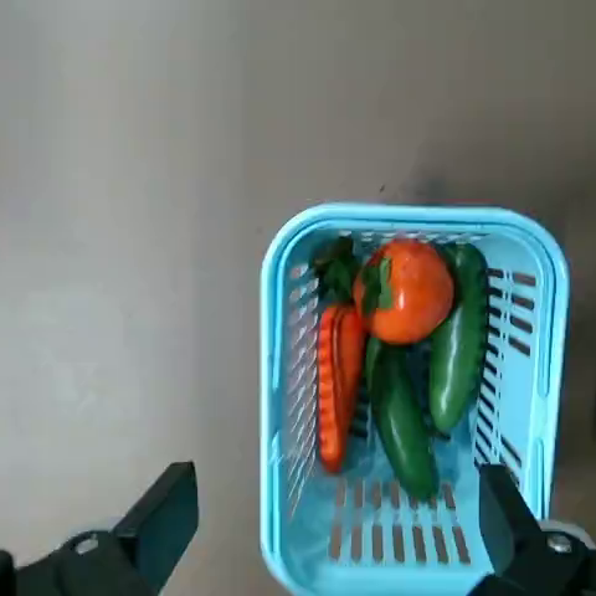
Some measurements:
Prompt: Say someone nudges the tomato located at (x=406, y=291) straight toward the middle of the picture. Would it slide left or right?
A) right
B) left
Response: B) left

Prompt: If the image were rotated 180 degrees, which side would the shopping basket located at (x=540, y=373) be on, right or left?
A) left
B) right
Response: A) left

